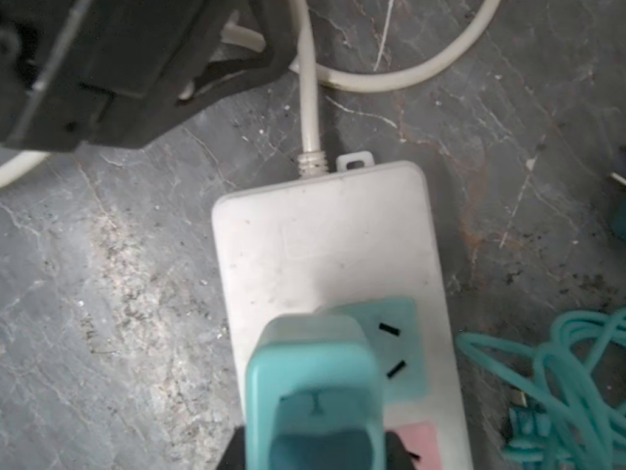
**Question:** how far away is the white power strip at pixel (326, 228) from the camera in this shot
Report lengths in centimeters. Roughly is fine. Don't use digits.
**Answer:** fifteen centimetres

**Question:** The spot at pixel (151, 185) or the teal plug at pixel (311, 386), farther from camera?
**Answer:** the spot at pixel (151, 185)

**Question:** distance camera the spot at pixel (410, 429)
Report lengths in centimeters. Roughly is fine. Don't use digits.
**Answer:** fifteen centimetres

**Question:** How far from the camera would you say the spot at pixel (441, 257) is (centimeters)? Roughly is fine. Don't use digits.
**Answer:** seventeen centimetres

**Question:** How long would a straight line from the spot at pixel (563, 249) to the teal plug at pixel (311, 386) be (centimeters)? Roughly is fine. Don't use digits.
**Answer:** fifteen centimetres

